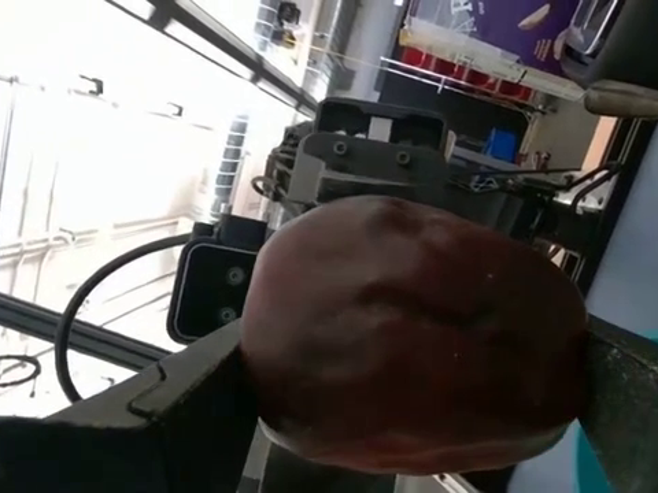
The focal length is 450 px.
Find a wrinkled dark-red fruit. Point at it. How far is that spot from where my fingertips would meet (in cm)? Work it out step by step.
Where the fingertips would meet: pixel (411, 325), depth ≈ 10.9 cm
Wrinkled dark-red fruit: pixel (413, 341), depth ≈ 8.0 cm
Forward = object depth - fingertip depth = 8.0 - 10.9 = -2.9 cm
Right of the fingertips ≈ -0.2 cm
Down from the fingertips ≈ -0.2 cm
Distance = sqrt(forward^2 + right^2 + down^2) = sqrt((-2.9)^2 + (-0.2)^2 + (-0.2)^2) = 2.9 cm
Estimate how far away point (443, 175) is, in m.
0.18
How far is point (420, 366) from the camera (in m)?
0.08
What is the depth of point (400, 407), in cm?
8.0
